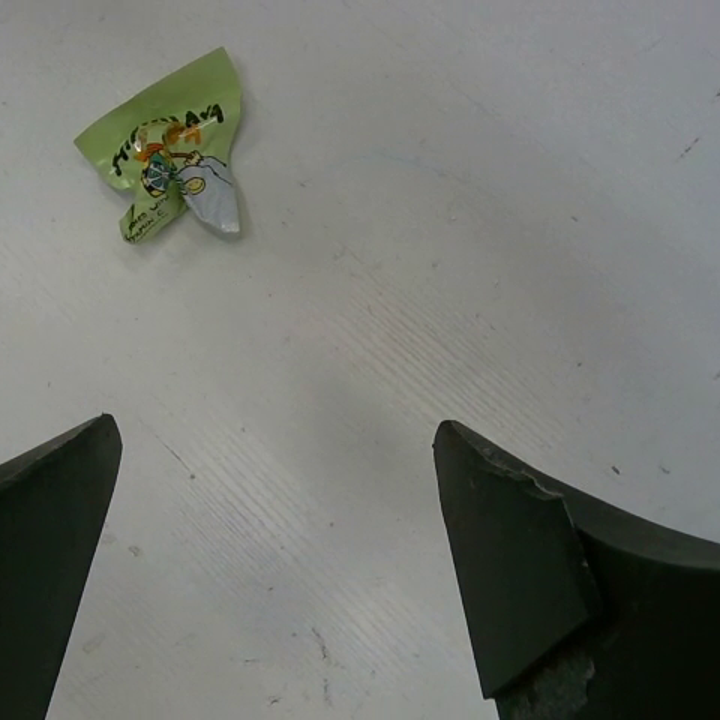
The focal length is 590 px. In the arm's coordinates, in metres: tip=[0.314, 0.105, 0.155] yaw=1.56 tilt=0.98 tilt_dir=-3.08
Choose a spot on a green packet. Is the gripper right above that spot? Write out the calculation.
Green packet: pixel (158, 146)
Where the gripper would land: (316, 427)
Offset right in the picture ~ -0.070 m
Offset up in the picture ~ 0.127 m
Picture right, in the arm's axes = (cos(yaw), sin(yaw)) = (cos(1.56), sin(1.56)) = (0.011, 1.000)
Picture up, in the arm's axes = (-sin(yaw), cos(yaw)) = (-1.000, 0.011)
Move = offset right * picture right + offset up * picture up = -0.070 * (0.011, 1.000) + 0.127 * (-1.000, 0.011) = (-0.128, -0.069) m
Goal = tip + move = (0.314, 0.105) + (-0.128, -0.069) = (0.186, 0.036) m
Distance to move = sqrt((-0.128)**2 + (-0.069)**2) = 0.145 m
Lined up (within 0.02 m)? 0.145 >= 0.02, so no
